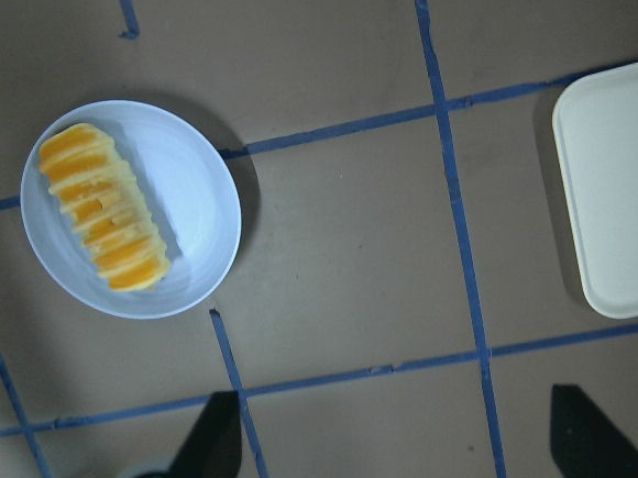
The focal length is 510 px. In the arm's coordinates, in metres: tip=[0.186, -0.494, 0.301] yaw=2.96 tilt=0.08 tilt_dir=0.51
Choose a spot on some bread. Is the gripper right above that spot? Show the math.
Bread: at (94, 181)
Where the gripper would land: (388, 222)
Error right in the image ≈ -0.249 m
Error up in the image ≈ 0.047 m
Image right, in the arm's axes = (cos(yaw), sin(yaw)) = (cos(2.96), sin(2.96)) = (-0.984, 0.181)
Image up, in the arm's axes = (-sin(yaw), cos(yaw)) = (-0.181, -0.984)
Move = error right · image right + error up · image up = -0.249 · (-0.984, 0.181) + 0.047 · (-0.181, -0.984) = (0.237, -0.091) m
New position = tip + move = (0.186, -0.494) + (0.237, -0.091) = (0.423, -0.585) m
Distance to move = √(0.237² + (-0.091)²) = 0.254 m
Lined up (within 0.02 m)? 0.254 ≥ 0.02, so no
